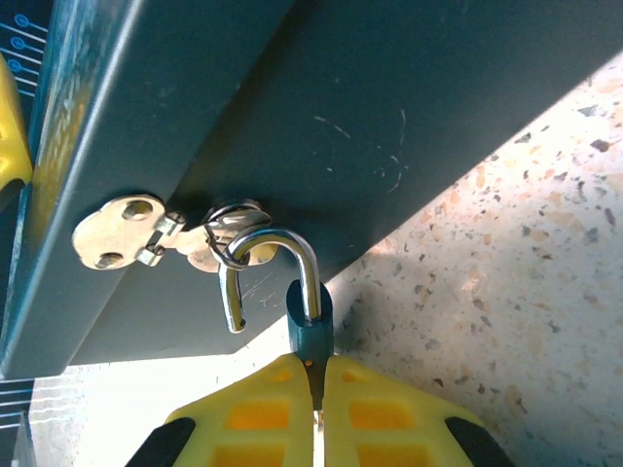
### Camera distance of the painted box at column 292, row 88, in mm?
Around 55 millimeters.

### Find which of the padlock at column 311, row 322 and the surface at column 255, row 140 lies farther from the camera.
The padlock at column 311, row 322 sits farther back.

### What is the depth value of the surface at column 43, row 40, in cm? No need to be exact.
Approximately 62 centimeters.

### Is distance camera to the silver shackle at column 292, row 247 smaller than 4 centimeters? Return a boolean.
false

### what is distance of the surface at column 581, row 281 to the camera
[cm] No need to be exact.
Around 7 centimeters.

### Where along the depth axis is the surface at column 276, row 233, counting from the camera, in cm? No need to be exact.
Somewhere near 8 centimeters.

